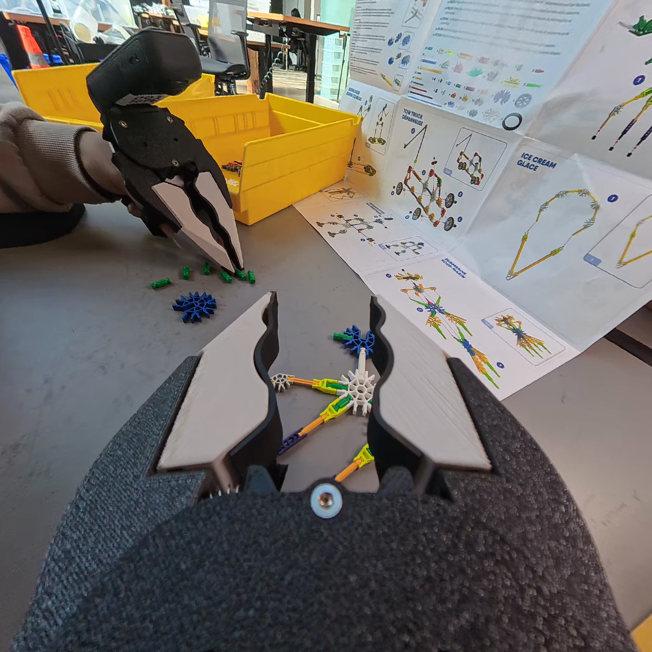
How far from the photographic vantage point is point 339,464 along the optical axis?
179mm

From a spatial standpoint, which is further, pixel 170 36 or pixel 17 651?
pixel 170 36

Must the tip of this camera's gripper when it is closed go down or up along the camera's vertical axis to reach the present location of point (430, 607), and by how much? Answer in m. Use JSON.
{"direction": "down", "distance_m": 0.056}

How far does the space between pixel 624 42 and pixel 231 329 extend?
1.305ft

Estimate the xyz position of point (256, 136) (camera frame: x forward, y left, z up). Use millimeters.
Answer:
(542, 137, 377)

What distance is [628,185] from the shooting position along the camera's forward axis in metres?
0.24

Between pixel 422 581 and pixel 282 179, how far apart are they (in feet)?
1.39

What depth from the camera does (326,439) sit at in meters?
0.19

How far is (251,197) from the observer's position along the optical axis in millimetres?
349

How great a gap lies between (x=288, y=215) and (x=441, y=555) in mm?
425

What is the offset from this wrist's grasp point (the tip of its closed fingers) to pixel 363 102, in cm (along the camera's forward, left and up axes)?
(30.7, -6.4, 36.2)

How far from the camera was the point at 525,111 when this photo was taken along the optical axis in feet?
0.94

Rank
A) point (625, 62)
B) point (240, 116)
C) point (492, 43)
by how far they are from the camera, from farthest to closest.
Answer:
1. point (240, 116)
2. point (492, 43)
3. point (625, 62)

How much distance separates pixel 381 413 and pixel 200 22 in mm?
5241

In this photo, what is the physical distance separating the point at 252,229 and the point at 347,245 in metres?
0.13

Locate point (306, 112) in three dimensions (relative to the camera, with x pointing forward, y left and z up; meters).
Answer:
(0.509, 0.036, 0.397)

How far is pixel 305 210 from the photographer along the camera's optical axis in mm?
429

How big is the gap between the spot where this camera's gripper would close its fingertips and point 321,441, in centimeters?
10.0

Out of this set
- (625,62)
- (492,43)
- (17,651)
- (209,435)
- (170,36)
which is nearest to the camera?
(17,651)

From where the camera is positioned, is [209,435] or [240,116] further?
[240,116]

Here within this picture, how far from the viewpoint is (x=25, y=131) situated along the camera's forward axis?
254mm

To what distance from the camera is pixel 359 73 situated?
1.515 ft

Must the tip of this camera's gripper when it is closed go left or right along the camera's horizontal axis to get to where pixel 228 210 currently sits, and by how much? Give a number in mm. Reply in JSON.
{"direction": "left", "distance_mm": 104}

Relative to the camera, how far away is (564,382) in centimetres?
24.5

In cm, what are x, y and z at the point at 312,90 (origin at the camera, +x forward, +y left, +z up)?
(283.9, 14.3, 244.1)

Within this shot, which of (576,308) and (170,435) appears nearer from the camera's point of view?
(170,435)

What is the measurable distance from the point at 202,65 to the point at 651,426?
413.1 cm
